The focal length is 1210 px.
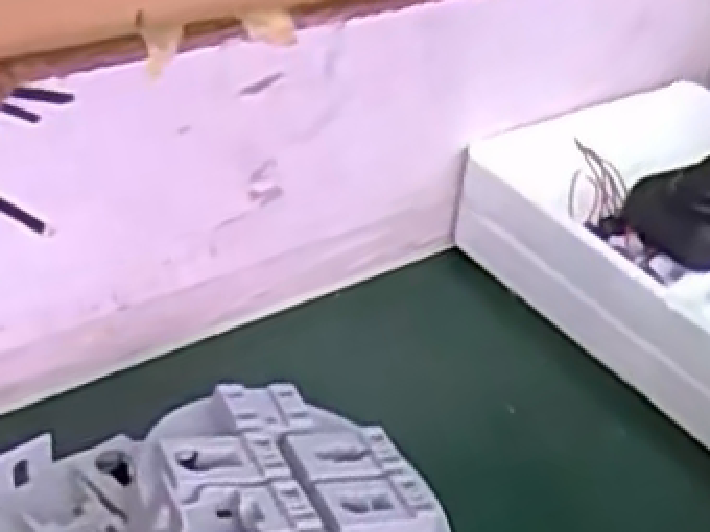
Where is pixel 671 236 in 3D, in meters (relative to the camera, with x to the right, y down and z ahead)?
(0.132, -0.012, 0.500)

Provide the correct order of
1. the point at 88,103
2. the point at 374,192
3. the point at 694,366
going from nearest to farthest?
the point at 88,103, the point at 694,366, the point at 374,192

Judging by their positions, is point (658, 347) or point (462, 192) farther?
point (462, 192)

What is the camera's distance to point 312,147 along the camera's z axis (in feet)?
1.55

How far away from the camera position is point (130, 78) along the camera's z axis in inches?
15.56

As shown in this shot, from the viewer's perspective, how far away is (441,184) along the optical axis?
1.767ft

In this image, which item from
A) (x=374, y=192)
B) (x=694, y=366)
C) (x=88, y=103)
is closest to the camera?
(x=88, y=103)

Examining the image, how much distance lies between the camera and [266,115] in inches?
17.56

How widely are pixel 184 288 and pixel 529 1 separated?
189 millimetres

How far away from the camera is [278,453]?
0.39m

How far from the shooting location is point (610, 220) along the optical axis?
510 millimetres

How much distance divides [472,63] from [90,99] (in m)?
0.19

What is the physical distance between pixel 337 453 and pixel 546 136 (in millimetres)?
221

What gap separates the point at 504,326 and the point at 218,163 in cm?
16.1

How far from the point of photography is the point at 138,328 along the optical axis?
0.46m

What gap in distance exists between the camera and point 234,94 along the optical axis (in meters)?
0.43

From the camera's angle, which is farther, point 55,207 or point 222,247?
point 222,247

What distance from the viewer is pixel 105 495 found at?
0.39 m

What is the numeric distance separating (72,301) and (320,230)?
0.11 meters

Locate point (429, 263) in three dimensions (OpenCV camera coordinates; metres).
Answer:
(0.034, -0.001, 0.555)

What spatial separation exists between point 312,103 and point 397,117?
53mm

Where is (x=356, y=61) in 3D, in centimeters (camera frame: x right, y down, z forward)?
(0.0, -7.9, 46.4)

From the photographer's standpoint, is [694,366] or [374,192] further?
[374,192]
